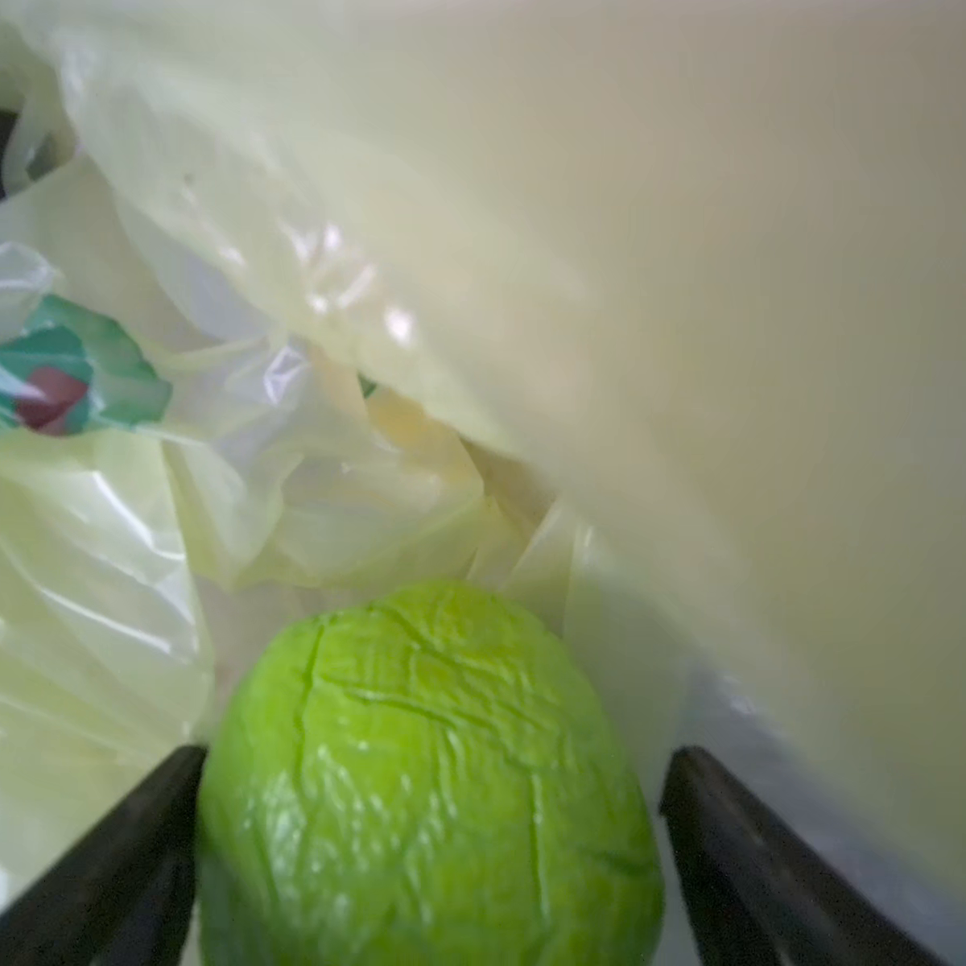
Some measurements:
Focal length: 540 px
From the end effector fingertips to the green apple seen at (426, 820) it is 2.6 cm.
